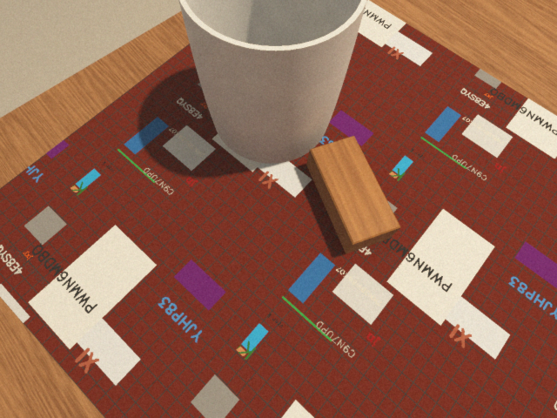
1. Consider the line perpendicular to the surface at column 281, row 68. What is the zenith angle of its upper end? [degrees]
90
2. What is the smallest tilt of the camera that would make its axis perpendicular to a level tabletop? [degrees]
22
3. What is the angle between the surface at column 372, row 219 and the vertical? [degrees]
90
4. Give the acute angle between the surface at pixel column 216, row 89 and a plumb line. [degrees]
1
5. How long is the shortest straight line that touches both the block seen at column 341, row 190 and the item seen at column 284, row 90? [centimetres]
0.7
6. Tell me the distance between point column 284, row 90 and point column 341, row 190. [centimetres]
8.2
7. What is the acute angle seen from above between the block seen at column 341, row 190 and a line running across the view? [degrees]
70
